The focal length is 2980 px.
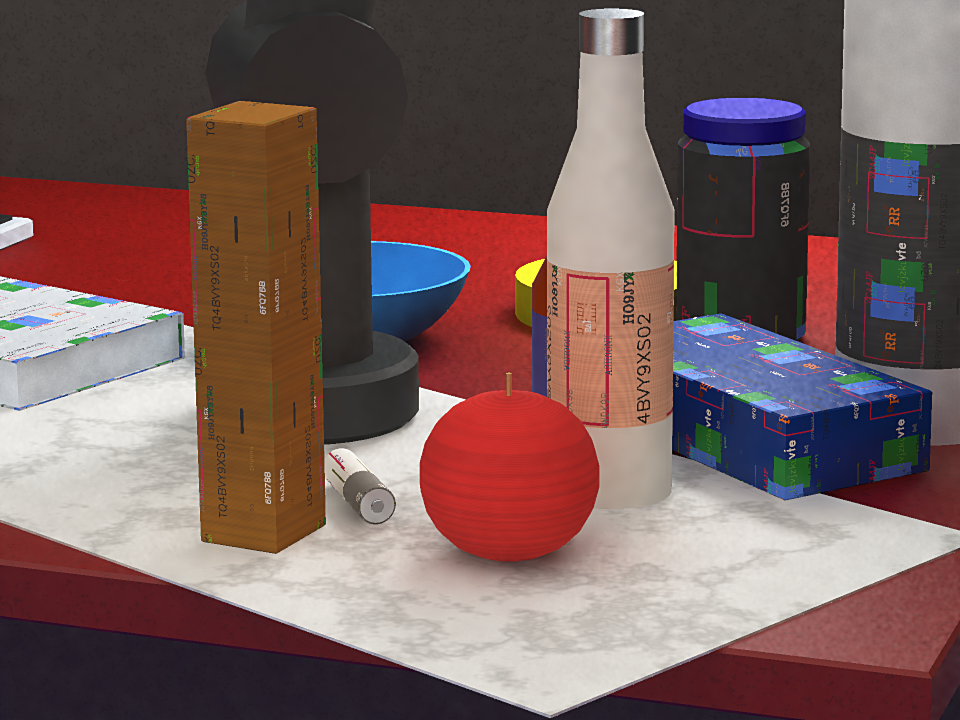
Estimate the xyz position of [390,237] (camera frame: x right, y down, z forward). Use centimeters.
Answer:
(-5.9, -8.1, 196.4)

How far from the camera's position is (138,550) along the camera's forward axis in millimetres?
1356

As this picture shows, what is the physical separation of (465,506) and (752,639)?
144 millimetres

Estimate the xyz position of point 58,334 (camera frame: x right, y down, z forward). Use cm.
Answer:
(-23.0, -1.4, 162.1)

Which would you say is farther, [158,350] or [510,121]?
[510,121]

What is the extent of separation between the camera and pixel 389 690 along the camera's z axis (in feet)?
7.08

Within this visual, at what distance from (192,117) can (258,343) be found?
104 mm

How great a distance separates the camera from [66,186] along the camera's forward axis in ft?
6.98

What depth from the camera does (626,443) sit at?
1.40m

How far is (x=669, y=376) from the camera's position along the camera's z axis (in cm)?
141.0

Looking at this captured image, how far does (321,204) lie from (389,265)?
0.26m

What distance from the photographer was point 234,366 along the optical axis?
1.33m

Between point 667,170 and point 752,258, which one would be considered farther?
point 667,170

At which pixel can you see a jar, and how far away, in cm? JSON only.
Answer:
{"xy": [744, 213], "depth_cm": 164.9}

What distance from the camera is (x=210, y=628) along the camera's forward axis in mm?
1318

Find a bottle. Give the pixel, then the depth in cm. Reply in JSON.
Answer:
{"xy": [614, 271], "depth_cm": 137.7}

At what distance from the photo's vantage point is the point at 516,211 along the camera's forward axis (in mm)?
2028

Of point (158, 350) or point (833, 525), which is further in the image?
point (158, 350)

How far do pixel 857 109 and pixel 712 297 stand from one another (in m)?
0.21
